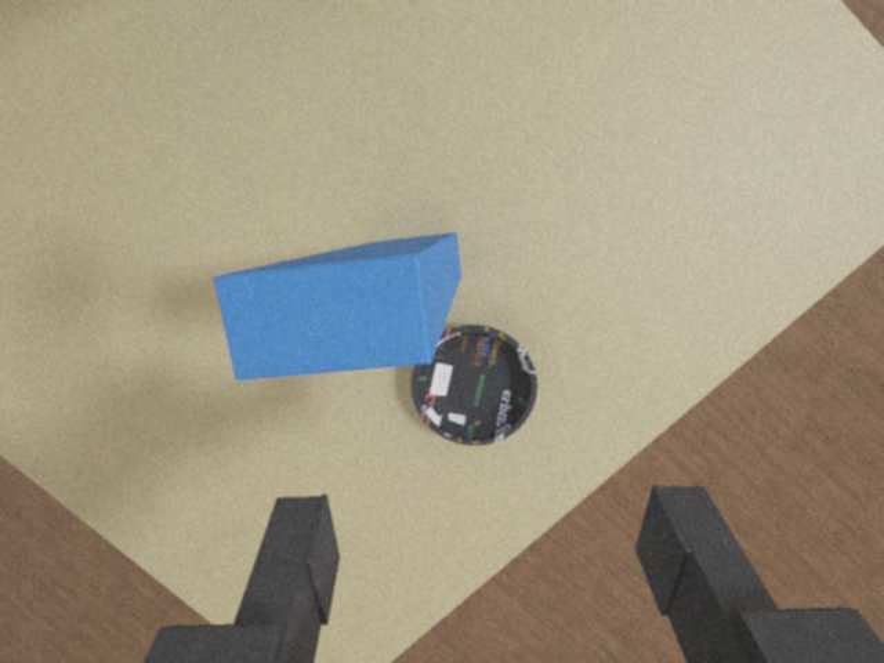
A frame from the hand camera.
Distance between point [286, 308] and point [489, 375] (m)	0.23
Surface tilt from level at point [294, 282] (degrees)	0
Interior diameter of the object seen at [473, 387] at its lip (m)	0.08
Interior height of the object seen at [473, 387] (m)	0.02
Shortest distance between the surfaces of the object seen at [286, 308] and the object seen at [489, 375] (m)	0.03
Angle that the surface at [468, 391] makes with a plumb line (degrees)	90
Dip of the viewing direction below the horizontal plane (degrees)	76
